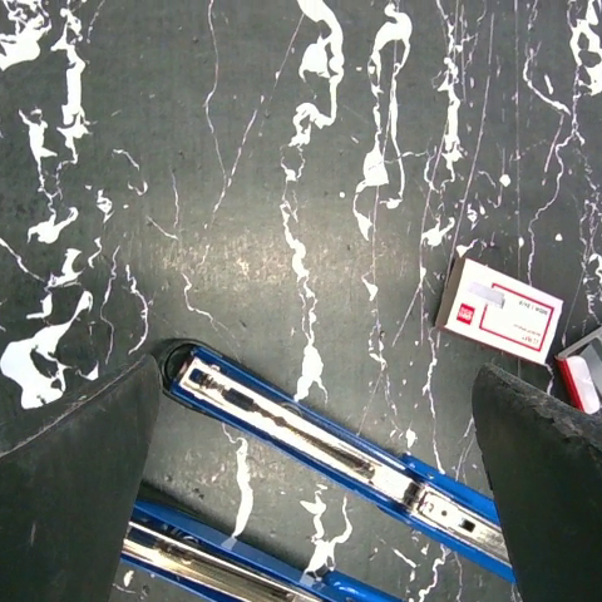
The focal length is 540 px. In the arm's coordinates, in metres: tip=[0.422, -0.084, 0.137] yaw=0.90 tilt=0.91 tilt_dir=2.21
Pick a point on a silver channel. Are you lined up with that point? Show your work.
Silver channel: at (172, 554)
Spot straight below the gripper: (235, 341)
Offset right in the picture ≈ -0.032 m
Offset up in the picture ≈ -0.089 m
Picture right, in the arm's axes = (cos(yaw), sin(yaw)) = (cos(0.90), sin(0.90)) = (0.622, 0.783)
Picture up, in the arm's axes = (-sin(yaw), cos(yaw)) = (-0.783, 0.622)
Move = offset right × picture right + offset up × picture up = -0.032 × (0.622, 0.783) + (-0.089) × (-0.783, 0.622) = (0.050, -0.080) m
New position = tip + move = (0.422, -0.084) + (0.050, -0.080) = (0.472, -0.164) m
Length of the move = √(0.050² + (-0.080)²) = 0.094 m
Lined up (within 0.02 m)? 0.094 ≥ 0.02, so no
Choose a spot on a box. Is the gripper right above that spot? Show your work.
Box: at (497, 312)
Spot straight below the gripper: (235, 341)
Offset right in the picture ≈ 0.140 m
Offset up in the picture ≈ 0.014 m
Picture right, in the arm's axes = (cos(yaw), sin(yaw)) = (cos(0.90), sin(0.90)) = (0.622, 0.783)
Picture up, in the arm's axes = (-sin(yaw), cos(yaw)) = (-0.783, 0.622)
Move = offset right × picture right + offset up × picture up = 0.140 × (0.622, 0.783) + 0.014 × (-0.783, 0.622) = (0.076, 0.118) m
New position = tip + move = (0.422, -0.084) + (0.076, 0.118) = (0.498, 0.034) m
Length of the move = √(0.076² + 0.118²) = 0.140 m
Lined up (within 0.02 m)? 0.140 ≥ 0.02, so no
